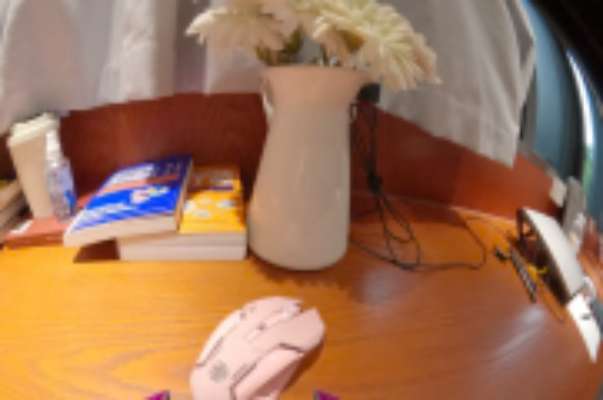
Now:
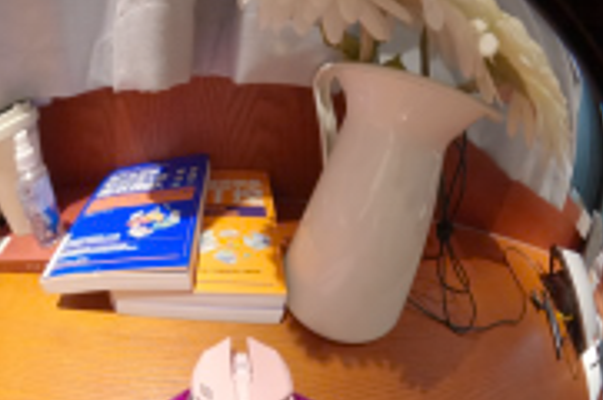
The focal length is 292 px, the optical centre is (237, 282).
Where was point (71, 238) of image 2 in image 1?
[88, 208]
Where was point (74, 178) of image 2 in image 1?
[86, 176]
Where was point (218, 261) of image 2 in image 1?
[196, 217]
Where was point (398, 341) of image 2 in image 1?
[346, 272]
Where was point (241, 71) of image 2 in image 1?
[208, 85]
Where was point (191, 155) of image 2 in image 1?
[177, 154]
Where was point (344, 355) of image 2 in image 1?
[298, 278]
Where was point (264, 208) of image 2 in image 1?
[233, 185]
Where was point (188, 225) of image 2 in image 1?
[174, 191]
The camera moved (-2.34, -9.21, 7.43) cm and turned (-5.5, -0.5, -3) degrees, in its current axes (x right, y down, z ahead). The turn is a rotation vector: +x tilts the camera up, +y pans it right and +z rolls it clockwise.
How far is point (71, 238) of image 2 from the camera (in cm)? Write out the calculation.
Same point in image 1: (88, 208)
Lens distortion: too large to triangulate
Depth by eye: about 25.4 cm
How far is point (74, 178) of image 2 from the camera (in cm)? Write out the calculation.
Same point in image 1: (86, 176)
Lens distortion: too large to triangulate
Depth by eye: about 36.3 cm
